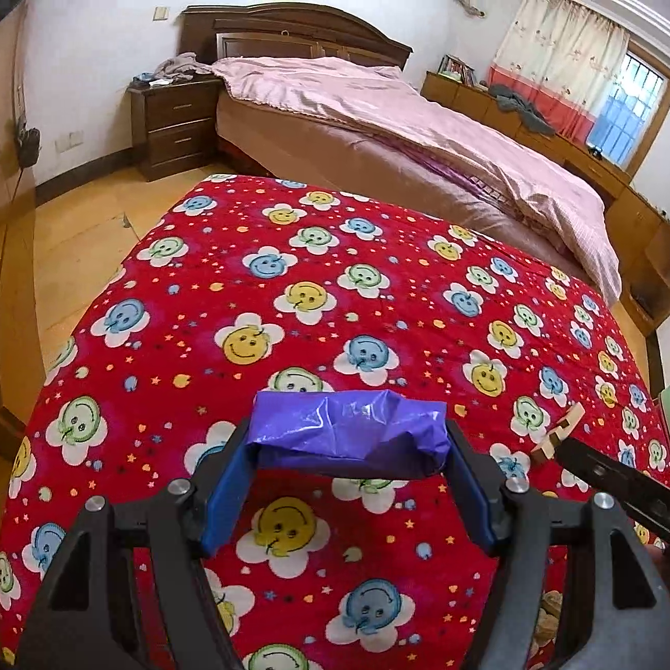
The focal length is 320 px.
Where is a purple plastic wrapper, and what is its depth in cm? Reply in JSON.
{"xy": [346, 433], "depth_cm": 10.3}
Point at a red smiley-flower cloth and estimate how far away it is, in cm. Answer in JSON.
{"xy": [291, 287], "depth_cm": 21.6}
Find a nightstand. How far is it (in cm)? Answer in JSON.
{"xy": [174, 119], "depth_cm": 107.5}
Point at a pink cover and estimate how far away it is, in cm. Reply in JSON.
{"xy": [337, 91], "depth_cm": 112.6}
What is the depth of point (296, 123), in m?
0.975
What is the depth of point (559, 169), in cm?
146.4
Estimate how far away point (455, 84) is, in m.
2.360
